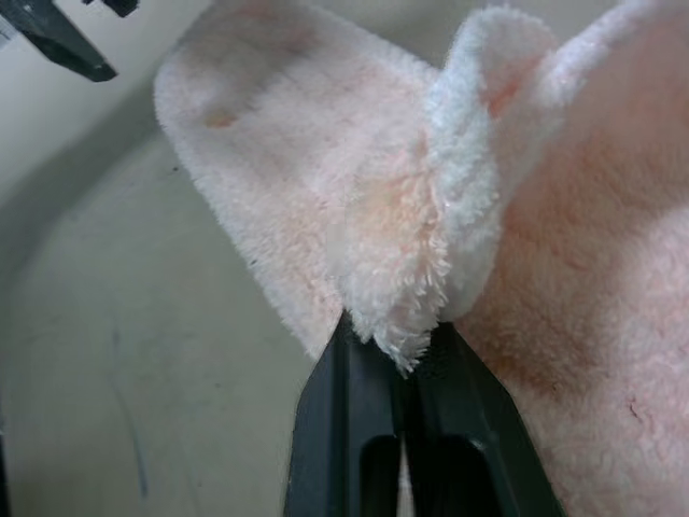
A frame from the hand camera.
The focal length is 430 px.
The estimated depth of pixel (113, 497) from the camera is 6.0 inches.
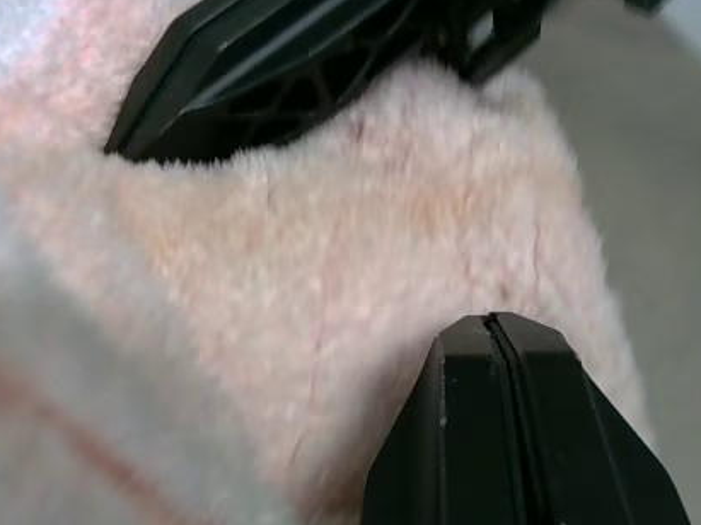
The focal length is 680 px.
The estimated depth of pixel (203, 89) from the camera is 4.6 inches.
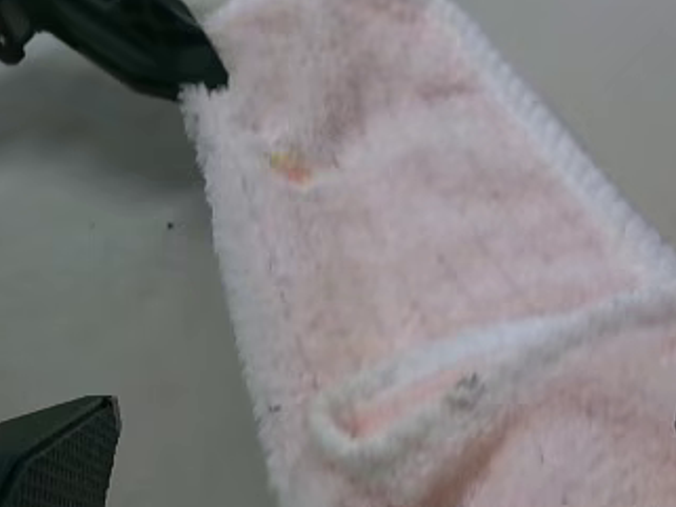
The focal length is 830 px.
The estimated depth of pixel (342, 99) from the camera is 10.7 inches.
